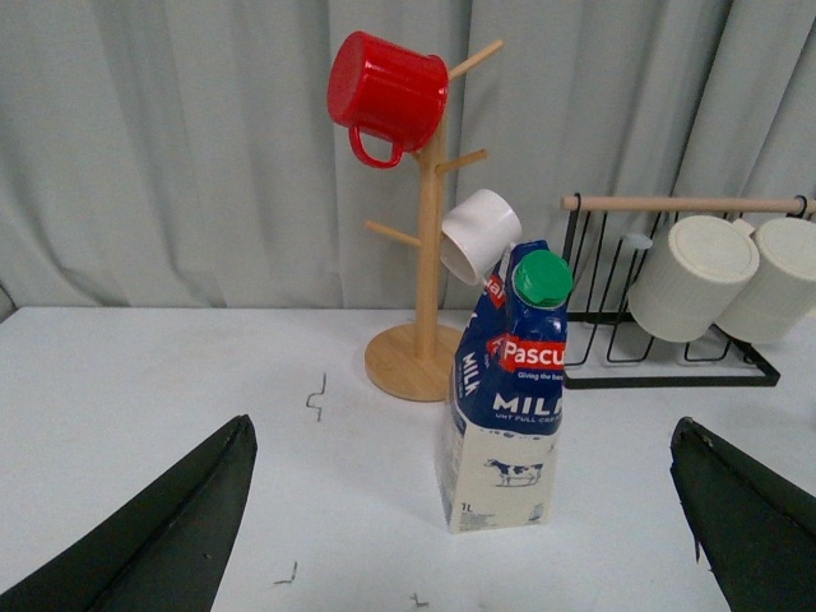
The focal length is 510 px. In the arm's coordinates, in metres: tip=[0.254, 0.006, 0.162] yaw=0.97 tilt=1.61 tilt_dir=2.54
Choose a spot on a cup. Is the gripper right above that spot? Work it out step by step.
Cup: at (386, 94)
Spot straight below the gripper: below the image
Offset right in the image ≈ -0.024 m
Offset up in the image ≈ 0.308 m
Image right, in the arm's axes = (cos(yaw), sin(yaw)) = (cos(0.97), sin(0.97)) = (0.565, 0.825)
Image up, in the arm's axes = (-sin(yaw), cos(yaw)) = (-0.825, 0.565)
Move = offset right × image right + offset up × image up = -0.024 × (0.565, 0.825) + 0.308 × (-0.825, 0.565) = (-0.268, 0.154) m
Goal = tip + move = (0.254, 0.006) + (-0.268, 0.154) = (-0.014, 0.160) m
Distance to move = √((-0.268)² + 0.154²) = 0.309 m
Lined up (within 0.02 m)? 0.309 ≥ 0.02, so no
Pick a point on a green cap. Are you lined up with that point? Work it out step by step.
Green cap: at (542, 279)
Spot straight below the gripper: below the image
Offset right in the image ≈ 0.066 m
Offset up in the image ≈ 0.171 m
Image right, in the arm's axes = (cos(yaw), sin(yaw)) = (cos(0.97), sin(0.97)) = (0.565, 0.825)
Image up, in the arm's axes = (-sin(yaw), cos(yaw)) = (-0.825, 0.565)
Move = offset right × image right + offset up × image up = 0.066 × (0.565, 0.825) + 0.171 × (-0.825, 0.565) = (-0.104, 0.151) m
Goal = tip + move = (0.254, 0.006) + (-0.104, 0.151) = (0.150, 0.157) m
Distance to move = √((-0.104)² + 0.151²) = 0.183 m
Lined up (within 0.02 m)? 0.183 ≥ 0.02, so no
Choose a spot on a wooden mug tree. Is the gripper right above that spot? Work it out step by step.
Wooden mug tree: at (409, 360)
Spot straight below the gripper: below the image
Offset right in the image ≈ 0.003 m
Offset up in the image ≈ 0.366 m
Image right, in the arm's axes = (cos(yaw), sin(yaw)) = (cos(0.97), sin(0.97)) = (0.565, 0.825)
Image up, in the arm's axes = (-sin(yaw), cos(yaw)) = (-0.825, 0.565)
Move = offset right × image right + offset up × image up = 0.003 × (0.565, 0.825) + 0.366 × (-0.825, 0.565) = (-0.300, 0.209) m
Goal = tip + move = (0.254, 0.006) + (-0.300, 0.209) = (-0.046, 0.215) m
Distance to move = √((-0.300)² + 0.209²) = 0.366 m
Lined up (within 0.02 m)? 0.366 ≥ 0.02, so no
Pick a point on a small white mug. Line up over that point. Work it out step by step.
Small white mug: at (704, 260)
Spot straight below the gripper: below the image
Offset right in the image ≈ 0.242 m
Offset up in the image ≈ 0.314 m
Image right, in the arm's axes = (cos(yaw), sin(yaw)) = (cos(0.97), sin(0.97)) = (0.565, 0.825)
Image up, in the arm's axes = (-sin(yaw), cos(yaw)) = (-0.825, 0.565)
Move = offset right × image right + offset up × image up = 0.242 × (0.565, 0.825) + 0.314 × (-0.825, 0.565) = (-0.122, 0.377) m
Goal = tip + move = (0.254, 0.006) + (-0.122, 0.377) = (0.132, 0.383) m
Distance to move = √((-0.122)² + 0.377²) = 0.396 m
Already lined up (within 0.02 m)? 0.396 ≥ 0.02, so no
